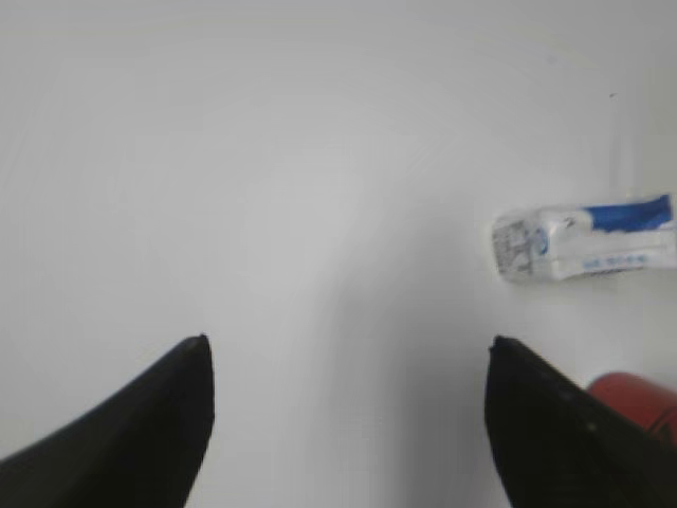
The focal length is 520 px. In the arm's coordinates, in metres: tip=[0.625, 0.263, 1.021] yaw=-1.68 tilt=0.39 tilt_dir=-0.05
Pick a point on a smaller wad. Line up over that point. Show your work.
Smaller wad: at (544, 243)
Going straight down, the gripper lands at: (351, 287)
Error right in the picture ≈ 0.101 m
Error up in the picture ≈ 0.031 m
Picture right, in the arm's axes = (cos(yaw), sin(yaw)) = (cos(-1.68), sin(-1.68)) = (-0.109, -0.994)
Picture up, in the arm's axes = (-sin(yaw), cos(yaw)) = (0.994, -0.109)
Move = error right × picture right + error up × picture up = 0.101 × (-0.109, -0.994) + 0.031 × (0.994, -0.109) = (0.020, -0.104) m
Goal = tip + move = (0.625, 0.263) + (0.020, -0.104) = (0.645, 0.159) m
Distance to move = √(0.020² + (-0.104)²) = 0.106 m
Already lined up (within 0.02 m)? 0.106 ≥ 0.02, so no
